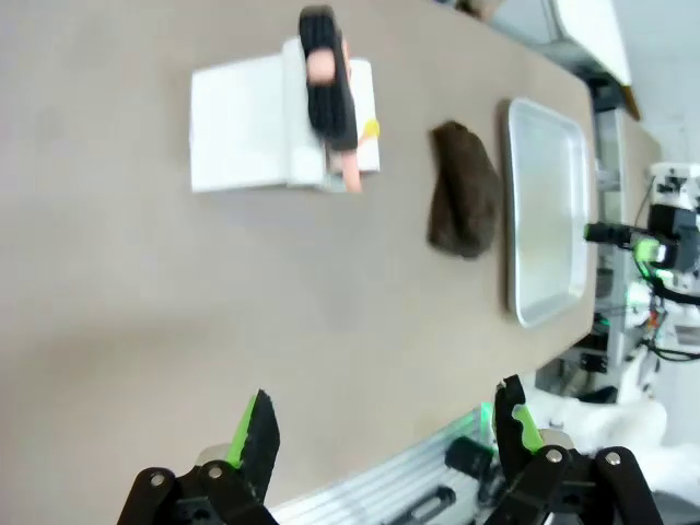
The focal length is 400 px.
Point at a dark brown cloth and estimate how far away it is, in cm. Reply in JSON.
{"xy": [467, 197], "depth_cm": 45.0}
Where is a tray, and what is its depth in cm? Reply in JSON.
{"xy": [548, 155], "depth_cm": 64.2}
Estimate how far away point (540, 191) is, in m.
0.629
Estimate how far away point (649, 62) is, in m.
2.382
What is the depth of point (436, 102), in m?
0.463
